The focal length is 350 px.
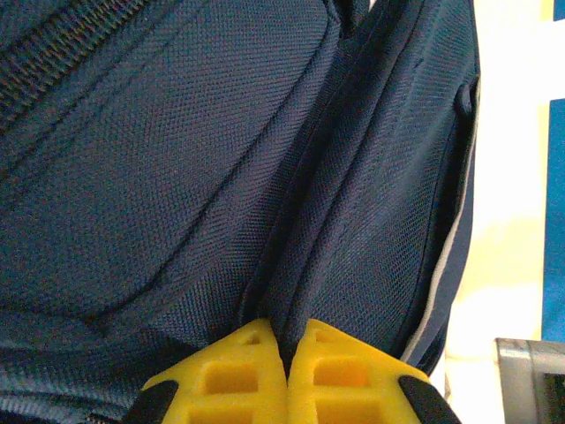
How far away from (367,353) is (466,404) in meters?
0.697

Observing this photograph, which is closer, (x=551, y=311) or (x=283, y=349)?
(x=283, y=349)

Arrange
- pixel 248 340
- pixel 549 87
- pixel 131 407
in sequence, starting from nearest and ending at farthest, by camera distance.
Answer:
1. pixel 131 407
2. pixel 248 340
3. pixel 549 87

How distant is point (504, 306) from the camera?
1.840 ft

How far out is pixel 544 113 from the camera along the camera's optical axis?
0.507 m

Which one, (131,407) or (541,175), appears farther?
(541,175)

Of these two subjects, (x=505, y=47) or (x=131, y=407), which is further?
(x=505, y=47)

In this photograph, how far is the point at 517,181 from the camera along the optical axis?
1.751ft

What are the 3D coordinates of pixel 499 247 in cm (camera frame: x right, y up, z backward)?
(35.0, -5.9, -55.7)

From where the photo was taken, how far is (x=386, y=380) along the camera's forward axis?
62mm

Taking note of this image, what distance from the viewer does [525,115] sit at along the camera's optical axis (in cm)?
52.0

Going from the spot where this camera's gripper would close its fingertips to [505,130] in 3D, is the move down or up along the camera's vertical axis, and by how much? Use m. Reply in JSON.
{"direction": "up", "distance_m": 0.161}

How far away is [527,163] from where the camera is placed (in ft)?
1.719

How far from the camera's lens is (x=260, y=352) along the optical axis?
73 millimetres

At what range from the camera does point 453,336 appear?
613mm

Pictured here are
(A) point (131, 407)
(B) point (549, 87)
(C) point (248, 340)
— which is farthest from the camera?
(B) point (549, 87)

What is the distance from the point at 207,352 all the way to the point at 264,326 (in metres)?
0.018

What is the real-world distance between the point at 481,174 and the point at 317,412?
605mm

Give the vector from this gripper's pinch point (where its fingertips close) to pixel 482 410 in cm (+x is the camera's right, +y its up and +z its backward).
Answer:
(34.5, -31.0, -50.3)

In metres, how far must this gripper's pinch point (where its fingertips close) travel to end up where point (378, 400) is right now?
0.038

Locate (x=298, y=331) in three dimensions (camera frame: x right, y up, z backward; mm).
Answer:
(4, -29, -83)

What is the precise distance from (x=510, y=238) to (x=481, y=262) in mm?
59

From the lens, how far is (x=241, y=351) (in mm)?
74

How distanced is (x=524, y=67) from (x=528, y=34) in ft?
0.155

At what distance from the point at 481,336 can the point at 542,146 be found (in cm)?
32.3

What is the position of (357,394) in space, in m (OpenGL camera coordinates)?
(0.013, -0.031, -0.059)

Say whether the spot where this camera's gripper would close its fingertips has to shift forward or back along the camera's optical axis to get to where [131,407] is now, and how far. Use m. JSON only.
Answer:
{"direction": "back", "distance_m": 0.037}
